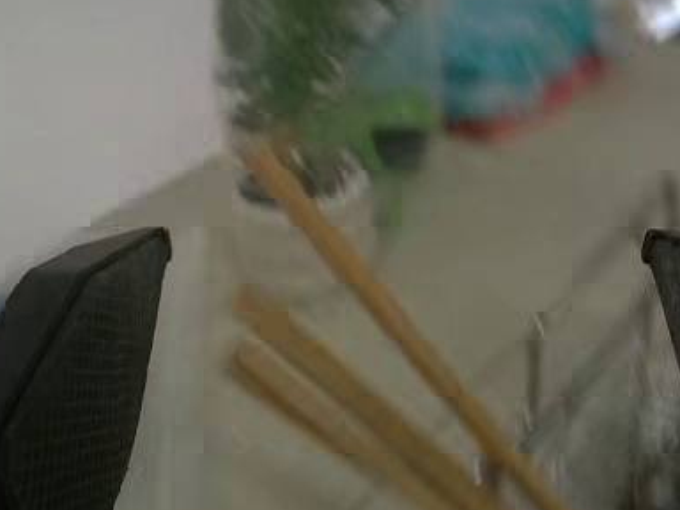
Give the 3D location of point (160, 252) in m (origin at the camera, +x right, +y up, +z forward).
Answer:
(-0.026, 0.000, 0.100)

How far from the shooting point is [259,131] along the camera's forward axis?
43.3 centimetres

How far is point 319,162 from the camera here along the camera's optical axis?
1.510ft

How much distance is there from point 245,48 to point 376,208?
0.15 meters

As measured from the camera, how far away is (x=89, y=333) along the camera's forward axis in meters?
0.07

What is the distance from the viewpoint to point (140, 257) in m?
0.09

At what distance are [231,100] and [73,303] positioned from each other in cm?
37.9

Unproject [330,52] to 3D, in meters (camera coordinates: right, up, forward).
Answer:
(-0.006, 0.125, 0.423)

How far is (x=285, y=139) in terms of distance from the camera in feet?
1.44

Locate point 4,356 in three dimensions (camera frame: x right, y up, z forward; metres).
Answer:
(-0.031, -0.009, 0.065)

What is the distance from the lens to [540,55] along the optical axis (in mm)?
612

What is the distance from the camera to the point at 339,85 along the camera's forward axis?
44.6cm

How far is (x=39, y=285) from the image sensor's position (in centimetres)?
7.5

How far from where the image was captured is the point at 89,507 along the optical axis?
7.4 cm

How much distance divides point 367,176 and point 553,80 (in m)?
0.25
